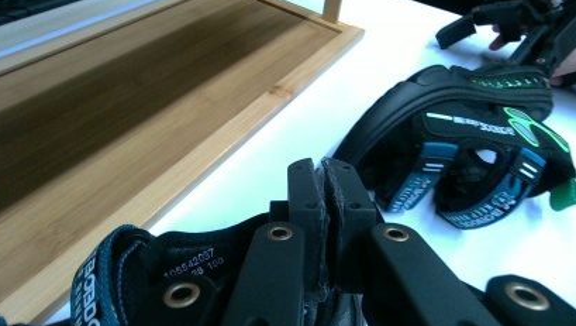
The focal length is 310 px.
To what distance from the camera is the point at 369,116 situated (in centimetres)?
17.1

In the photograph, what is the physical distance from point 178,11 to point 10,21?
165 millimetres

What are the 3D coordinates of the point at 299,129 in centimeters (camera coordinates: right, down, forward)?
(1.0, -2.9, 26.1)

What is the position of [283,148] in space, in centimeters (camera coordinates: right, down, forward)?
(-0.3, -1.1, 24.5)

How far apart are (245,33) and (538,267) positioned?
1.099 feet

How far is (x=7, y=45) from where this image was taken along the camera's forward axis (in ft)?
0.95

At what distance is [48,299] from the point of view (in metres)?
0.16

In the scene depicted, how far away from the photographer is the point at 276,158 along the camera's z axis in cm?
23.8

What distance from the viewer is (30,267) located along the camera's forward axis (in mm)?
169

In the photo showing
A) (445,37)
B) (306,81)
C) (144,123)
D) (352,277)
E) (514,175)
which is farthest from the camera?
(445,37)

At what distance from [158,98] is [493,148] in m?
0.25

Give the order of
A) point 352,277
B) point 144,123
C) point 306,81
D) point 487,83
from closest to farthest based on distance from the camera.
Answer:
1. point 352,277
2. point 487,83
3. point 144,123
4. point 306,81

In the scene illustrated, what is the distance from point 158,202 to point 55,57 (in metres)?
0.20

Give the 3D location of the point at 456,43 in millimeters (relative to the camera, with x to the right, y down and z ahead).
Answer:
(217, -154, 388)

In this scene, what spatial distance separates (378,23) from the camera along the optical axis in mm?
406

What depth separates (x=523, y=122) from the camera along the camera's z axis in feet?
0.62

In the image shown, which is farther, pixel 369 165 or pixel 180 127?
pixel 180 127

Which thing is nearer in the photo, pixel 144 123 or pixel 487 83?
pixel 487 83

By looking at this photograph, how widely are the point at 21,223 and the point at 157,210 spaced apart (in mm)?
78

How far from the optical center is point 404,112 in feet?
0.55

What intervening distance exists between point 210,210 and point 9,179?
13.4 centimetres

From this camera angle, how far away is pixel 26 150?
0.717 feet

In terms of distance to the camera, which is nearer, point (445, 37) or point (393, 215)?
point (393, 215)
